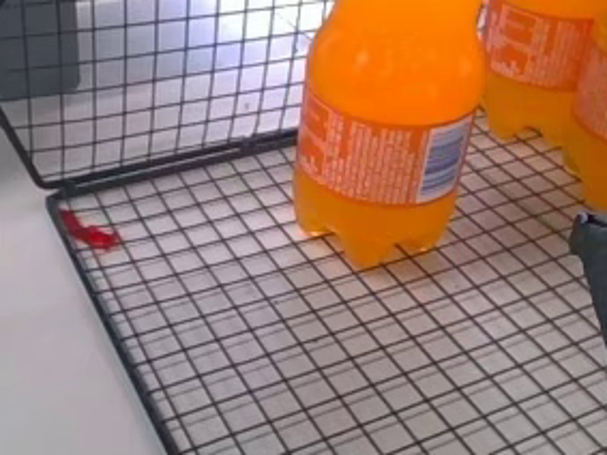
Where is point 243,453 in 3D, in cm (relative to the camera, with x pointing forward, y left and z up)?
(25.4, 1.8, -6.7)

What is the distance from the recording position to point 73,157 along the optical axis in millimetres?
369

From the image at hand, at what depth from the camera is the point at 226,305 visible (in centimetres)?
30.5

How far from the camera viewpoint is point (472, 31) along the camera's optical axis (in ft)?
0.937

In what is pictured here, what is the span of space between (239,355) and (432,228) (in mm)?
90

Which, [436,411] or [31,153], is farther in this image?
[31,153]

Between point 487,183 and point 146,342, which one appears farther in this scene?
point 487,183

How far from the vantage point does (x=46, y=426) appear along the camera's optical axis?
0.829 feet

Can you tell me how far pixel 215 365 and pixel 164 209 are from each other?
90mm

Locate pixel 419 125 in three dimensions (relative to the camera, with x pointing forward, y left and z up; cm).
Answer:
(28.9, -3.8, 3.4)

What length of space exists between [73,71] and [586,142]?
24.1cm

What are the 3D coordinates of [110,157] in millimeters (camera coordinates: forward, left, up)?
(371, 86, 31)

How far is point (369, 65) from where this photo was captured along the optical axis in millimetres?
281

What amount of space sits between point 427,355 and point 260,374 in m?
0.058

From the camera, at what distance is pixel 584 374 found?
0.294 meters

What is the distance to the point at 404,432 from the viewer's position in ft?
0.875

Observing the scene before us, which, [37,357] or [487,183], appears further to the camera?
[487,183]

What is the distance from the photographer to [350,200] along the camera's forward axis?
0.308m

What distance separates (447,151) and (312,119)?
48 millimetres

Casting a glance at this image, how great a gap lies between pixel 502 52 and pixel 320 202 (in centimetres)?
12.5

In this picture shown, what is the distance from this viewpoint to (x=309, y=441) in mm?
260
